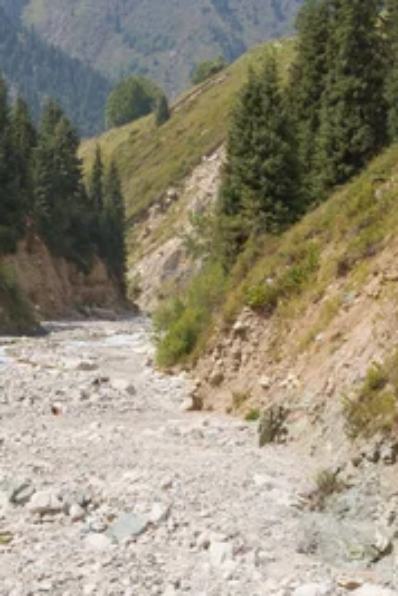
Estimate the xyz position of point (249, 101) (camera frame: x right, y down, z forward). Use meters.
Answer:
(2.32, -9.27, 45.42)

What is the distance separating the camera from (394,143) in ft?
129

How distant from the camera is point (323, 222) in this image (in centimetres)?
3757

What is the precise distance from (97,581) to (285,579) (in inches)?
156

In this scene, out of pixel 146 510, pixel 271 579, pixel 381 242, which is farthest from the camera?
pixel 381 242

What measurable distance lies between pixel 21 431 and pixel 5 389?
9.29 meters

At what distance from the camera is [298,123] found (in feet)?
164

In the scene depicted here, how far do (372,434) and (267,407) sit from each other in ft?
26.4

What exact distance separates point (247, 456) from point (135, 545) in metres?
7.31

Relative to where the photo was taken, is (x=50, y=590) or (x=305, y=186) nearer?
(x=50, y=590)

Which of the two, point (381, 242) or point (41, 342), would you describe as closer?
point (381, 242)

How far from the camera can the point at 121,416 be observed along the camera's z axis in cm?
3563

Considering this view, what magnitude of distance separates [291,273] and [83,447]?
448 inches

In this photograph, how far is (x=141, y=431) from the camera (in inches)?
1268

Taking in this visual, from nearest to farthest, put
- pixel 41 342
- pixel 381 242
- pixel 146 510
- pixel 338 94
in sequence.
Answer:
1. pixel 146 510
2. pixel 381 242
3. pixel 338 94
4. pixel 41 342

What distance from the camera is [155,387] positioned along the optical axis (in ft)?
140

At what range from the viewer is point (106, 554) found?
20873 mm

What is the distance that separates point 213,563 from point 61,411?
58.1 ft

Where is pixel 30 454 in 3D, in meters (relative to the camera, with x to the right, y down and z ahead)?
(-5.38, 5.00, 29.40)

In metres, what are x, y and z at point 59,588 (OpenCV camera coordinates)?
(-2.96, 6.19, 19.51)

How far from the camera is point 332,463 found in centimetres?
2543

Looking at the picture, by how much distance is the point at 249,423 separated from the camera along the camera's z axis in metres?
32.9
